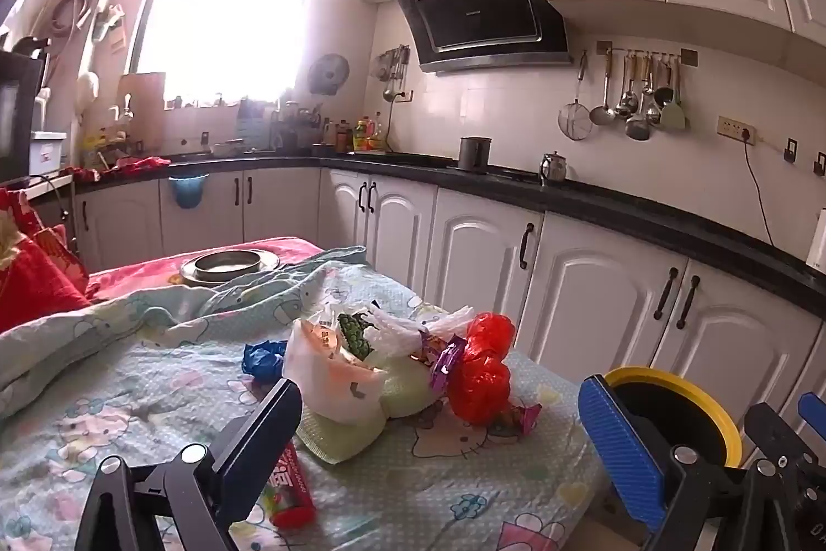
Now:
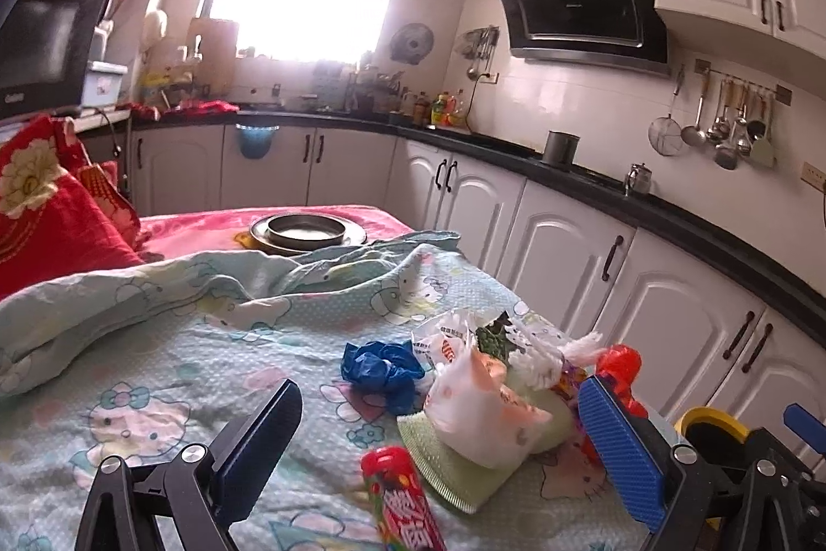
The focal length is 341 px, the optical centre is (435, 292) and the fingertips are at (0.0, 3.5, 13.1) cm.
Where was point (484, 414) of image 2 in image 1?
[315, 371]
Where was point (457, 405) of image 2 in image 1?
[297, 367]
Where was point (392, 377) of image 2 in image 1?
[278, 365]
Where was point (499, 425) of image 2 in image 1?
[330, 380]
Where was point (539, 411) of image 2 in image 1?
[379, 371]
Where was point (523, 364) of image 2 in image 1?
[374, 337]
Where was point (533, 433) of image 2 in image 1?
[374, 389]
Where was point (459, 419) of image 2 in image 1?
[300, 378]
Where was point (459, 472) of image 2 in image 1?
[322, 430]
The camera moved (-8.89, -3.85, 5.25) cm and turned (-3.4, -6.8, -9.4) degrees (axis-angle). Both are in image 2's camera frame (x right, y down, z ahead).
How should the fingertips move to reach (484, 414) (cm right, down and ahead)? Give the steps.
Match in image 1: (315, 371)
Lens distortion: too large to triangulate
Estimated depth ≈ 17.8 cm
Right of the camera ≈ 2.7 cm
Down from the camera ≈ 6.7 cm
From the fingertips = (right, down, depth) - fingertips = (2.7, 6.7, 17.8) - (0.0, 3.5, 13.1) = (2.7, 3.2, 4.7) cm
Would the fingertips close on that exact spot? no
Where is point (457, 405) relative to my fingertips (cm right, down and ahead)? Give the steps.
Match in image 1: (297, 367)
Lens distortion: too large to triangulate
Estimated depth ≈ 18.5 cm
Right of the camera ≈ 1.2 cm
Down from the camera ≈ 6.4 cm
From the fingertips = (right, down, depth) - fingertips = (1.2, 6.4, 18.5) - (0.0, 3.5, 13.1) = (1.2, 2.9, 5.4) cm
Would the fingertips close on that exact spot? no
